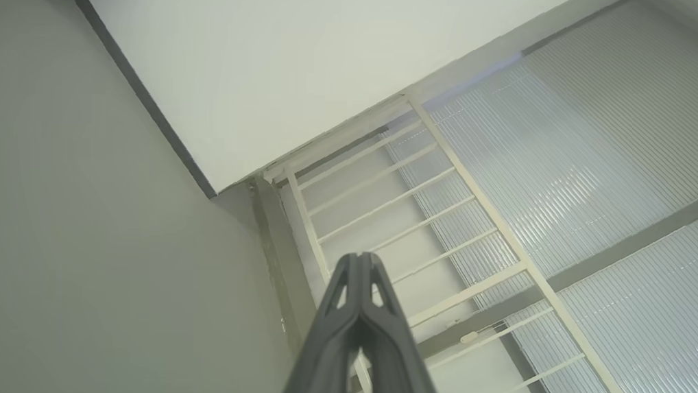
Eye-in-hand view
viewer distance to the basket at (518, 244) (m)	Not in the image.
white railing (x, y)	(464, 173)
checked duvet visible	False.
